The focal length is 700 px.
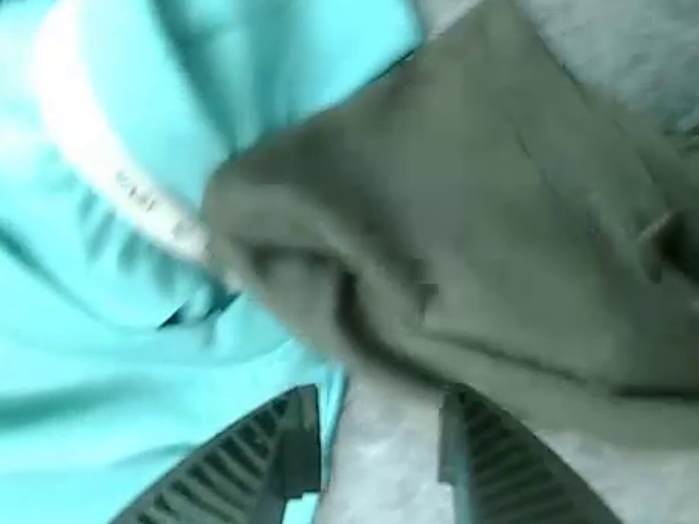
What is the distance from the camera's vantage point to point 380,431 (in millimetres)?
201

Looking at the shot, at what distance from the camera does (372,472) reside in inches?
7.99

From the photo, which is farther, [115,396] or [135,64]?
[115,396]

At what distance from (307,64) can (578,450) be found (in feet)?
0.412

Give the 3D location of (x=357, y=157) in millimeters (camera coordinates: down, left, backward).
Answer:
(-26, -2, -173)

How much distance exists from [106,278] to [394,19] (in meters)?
0.098

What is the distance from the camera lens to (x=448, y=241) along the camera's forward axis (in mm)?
163

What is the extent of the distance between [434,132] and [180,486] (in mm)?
106

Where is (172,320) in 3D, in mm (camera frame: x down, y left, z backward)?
(15, 45, -177)

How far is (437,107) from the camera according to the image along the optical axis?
0.572 ft

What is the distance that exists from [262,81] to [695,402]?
0.126 metres

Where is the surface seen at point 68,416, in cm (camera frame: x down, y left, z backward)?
(4.5, 8.1, -20.3)

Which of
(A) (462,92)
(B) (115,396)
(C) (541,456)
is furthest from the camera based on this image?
(B) (115,396)

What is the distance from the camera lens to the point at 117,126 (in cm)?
16.1

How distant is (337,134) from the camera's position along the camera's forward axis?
0.573ft

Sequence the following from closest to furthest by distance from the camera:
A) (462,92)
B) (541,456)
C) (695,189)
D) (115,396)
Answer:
(541,456)
(695,189)
(462,92)
(115,396)

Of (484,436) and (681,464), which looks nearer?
(484,436)

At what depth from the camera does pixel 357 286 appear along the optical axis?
0.535 ft

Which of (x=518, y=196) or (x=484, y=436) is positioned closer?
(x=484, y=436)

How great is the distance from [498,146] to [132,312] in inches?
3.85

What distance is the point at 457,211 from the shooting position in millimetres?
167

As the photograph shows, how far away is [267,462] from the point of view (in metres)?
0.109
